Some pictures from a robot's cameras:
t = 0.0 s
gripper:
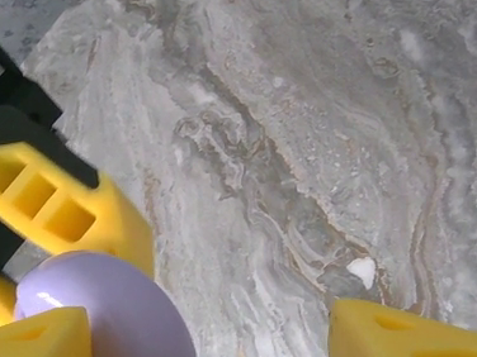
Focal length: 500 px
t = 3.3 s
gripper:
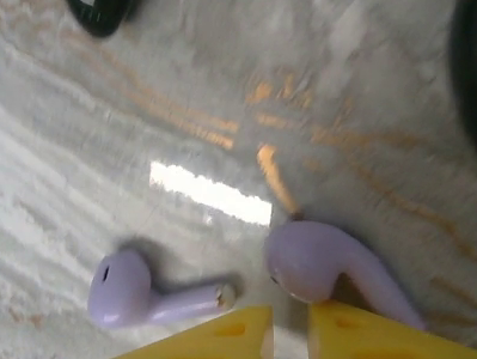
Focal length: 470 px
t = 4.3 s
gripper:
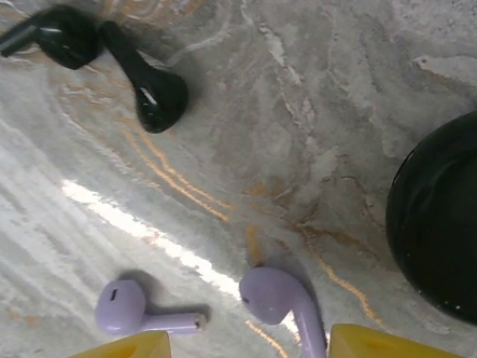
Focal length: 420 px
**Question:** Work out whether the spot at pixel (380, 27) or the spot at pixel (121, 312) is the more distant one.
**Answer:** The spot at pixel (121, 312) is further away.

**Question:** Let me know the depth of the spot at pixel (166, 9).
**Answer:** 11.2 cm.

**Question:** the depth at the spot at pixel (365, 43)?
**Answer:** Roughly 10.1 cm.

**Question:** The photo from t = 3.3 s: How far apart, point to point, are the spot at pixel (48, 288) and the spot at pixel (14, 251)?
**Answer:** Roughly 1.3 cm in a straight line.

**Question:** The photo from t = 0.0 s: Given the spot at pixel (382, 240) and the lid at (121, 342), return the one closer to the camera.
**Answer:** That would be the lid at (121, 342).

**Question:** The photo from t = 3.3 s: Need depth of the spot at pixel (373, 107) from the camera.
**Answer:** That's 7.8 cm.

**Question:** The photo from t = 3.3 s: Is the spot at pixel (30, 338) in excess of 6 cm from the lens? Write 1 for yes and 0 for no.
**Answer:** 1

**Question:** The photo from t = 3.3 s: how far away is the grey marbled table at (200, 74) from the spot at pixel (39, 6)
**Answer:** The distance is about 4.0 cm.

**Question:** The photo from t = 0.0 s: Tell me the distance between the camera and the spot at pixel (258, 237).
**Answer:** 40.5 cm from the camera.

